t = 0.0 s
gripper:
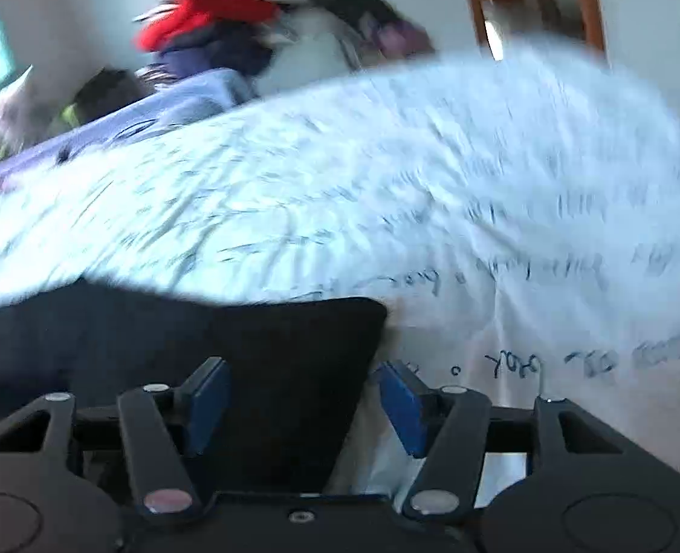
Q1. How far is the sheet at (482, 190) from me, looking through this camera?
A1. 30.3 cm

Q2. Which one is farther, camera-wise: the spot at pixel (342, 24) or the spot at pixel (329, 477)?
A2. the spot at pixel (342, 24)

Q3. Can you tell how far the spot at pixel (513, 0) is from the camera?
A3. 319.7 cm

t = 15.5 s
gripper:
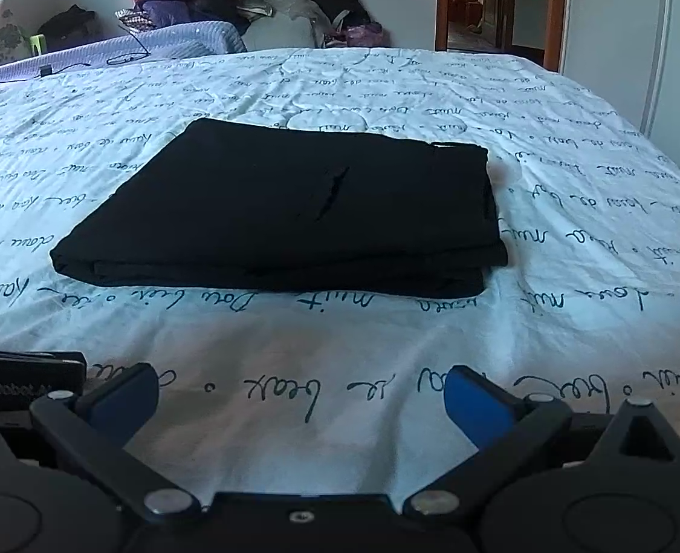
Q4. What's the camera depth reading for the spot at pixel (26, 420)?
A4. 7.3 cm

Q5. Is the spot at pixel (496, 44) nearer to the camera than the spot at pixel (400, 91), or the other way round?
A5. the spot at pixel (400, 91)

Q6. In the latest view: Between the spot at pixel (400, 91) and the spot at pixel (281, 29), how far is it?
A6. 168.4 cm

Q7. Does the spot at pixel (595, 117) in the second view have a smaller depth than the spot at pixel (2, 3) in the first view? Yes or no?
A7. yes

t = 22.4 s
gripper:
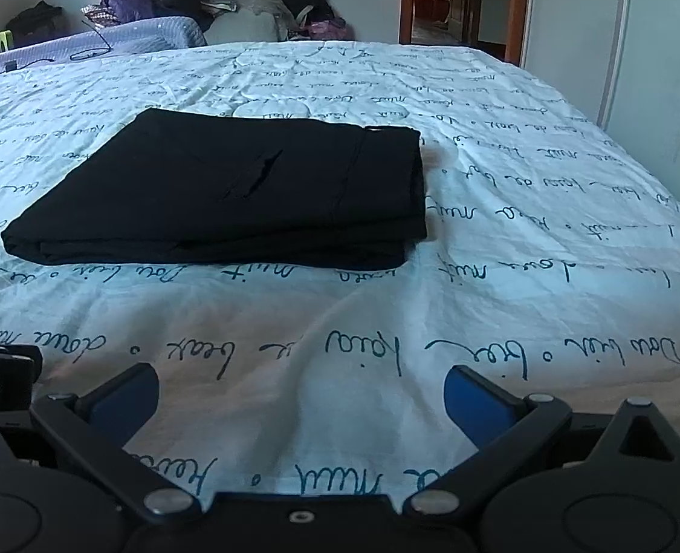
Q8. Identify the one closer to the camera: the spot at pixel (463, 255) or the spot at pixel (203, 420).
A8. the spot at pixel (203, 420)

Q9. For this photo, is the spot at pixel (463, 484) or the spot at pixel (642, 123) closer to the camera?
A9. the spot at pixel (463, 484)

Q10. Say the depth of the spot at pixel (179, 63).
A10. 67.5 cm

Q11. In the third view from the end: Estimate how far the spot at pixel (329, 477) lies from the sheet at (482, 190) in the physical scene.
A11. 22.7 cm

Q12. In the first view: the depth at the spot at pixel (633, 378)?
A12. 15.5 cm

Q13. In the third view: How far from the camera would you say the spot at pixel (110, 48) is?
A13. 109.5 cm

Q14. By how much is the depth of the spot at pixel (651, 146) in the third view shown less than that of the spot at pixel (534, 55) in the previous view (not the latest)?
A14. 263.1 cm

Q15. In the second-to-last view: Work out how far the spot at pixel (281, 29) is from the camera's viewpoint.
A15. 190.4 cm

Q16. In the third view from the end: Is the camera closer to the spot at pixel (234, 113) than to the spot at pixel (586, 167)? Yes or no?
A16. no

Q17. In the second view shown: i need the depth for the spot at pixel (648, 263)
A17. 25.1 cm

